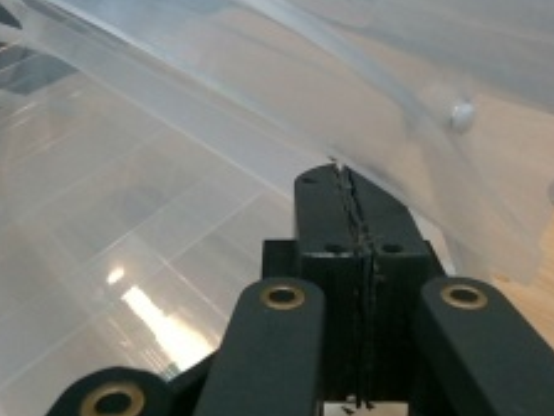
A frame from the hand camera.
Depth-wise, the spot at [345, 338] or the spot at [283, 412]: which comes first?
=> spot at [283, 412]
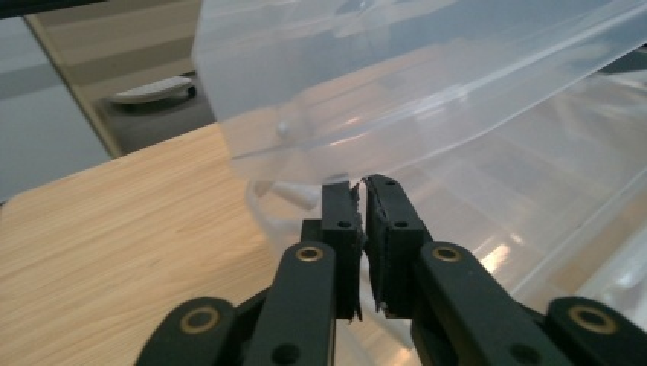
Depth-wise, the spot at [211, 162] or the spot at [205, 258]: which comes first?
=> spot at [205, 258]
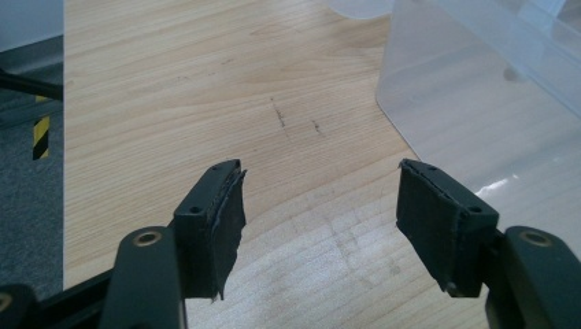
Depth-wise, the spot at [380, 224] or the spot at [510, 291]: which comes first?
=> spot at [510, 291]
